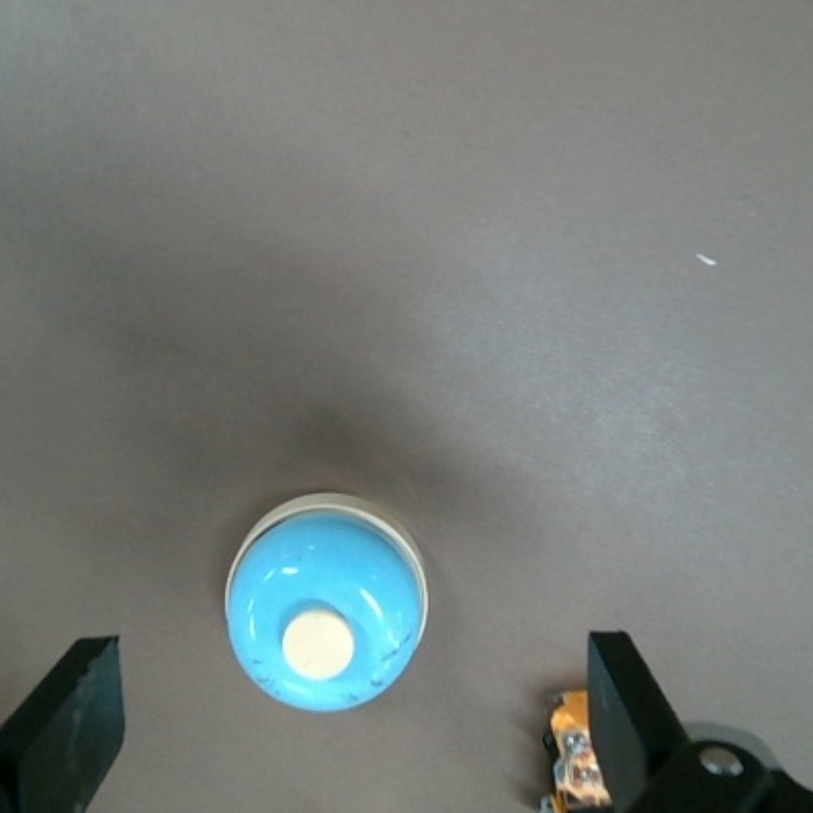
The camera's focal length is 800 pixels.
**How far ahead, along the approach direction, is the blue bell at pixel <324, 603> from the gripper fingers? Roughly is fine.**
6 cm

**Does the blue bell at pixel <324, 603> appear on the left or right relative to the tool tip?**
Left

